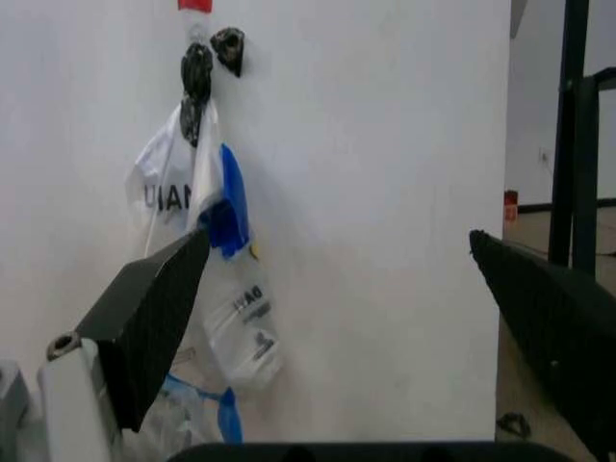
Query: How far is the surface at (277,189) from me, looking through this camera (mm)? Digits only.
Result: 549
Query: Estimate the camera's range to the surface at (531,431). In mm, please. Digits only.
Result: 669
Query: Let me know the depth of the surface at (218,283). In mm, please. Digits only.
Result: 517
Query: How far away does the surface at (295,171) sit from the point where this was shot (mm)? Digits only.
Result: 543
Query: Depth of the surface at (404,27) from the viewer (mm)? Digits only.
Result: 503
Query: What's the camera's distance to the surface at (433,227) (mm)? Digits only.
Result: 543
Query: How far away does the surface at (64,146) sit from the point where this was shot (mm)? Digits only.
Result: 562
